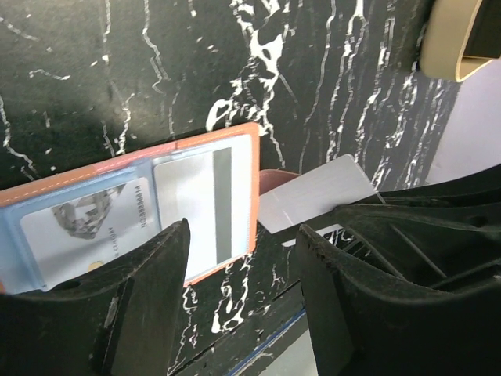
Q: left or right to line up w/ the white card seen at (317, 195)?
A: right
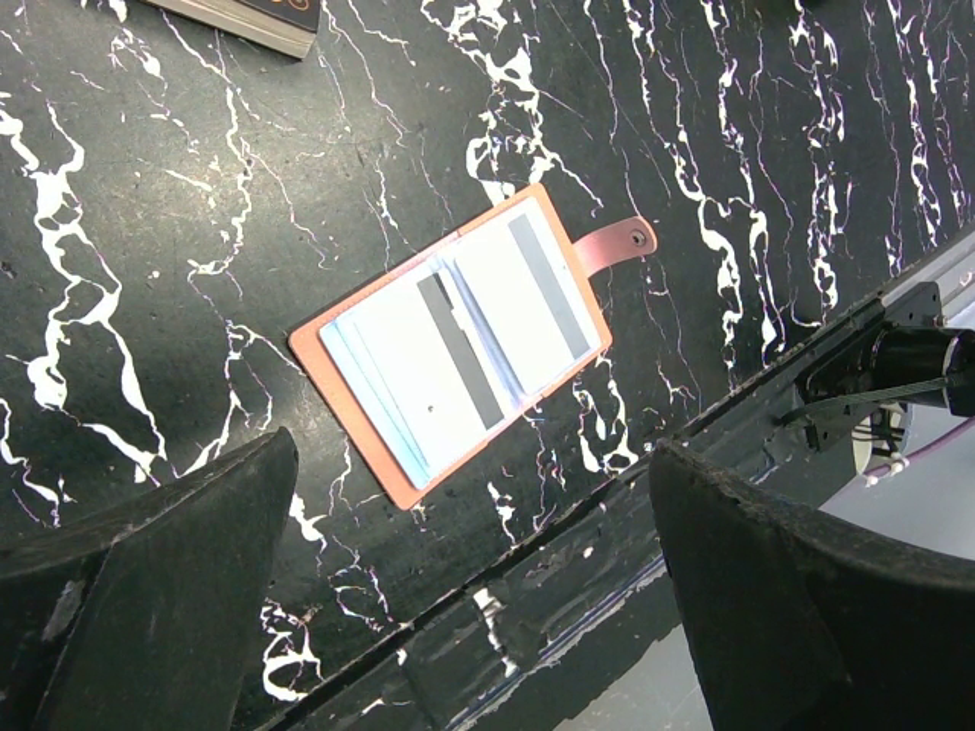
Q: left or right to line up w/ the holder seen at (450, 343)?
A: left
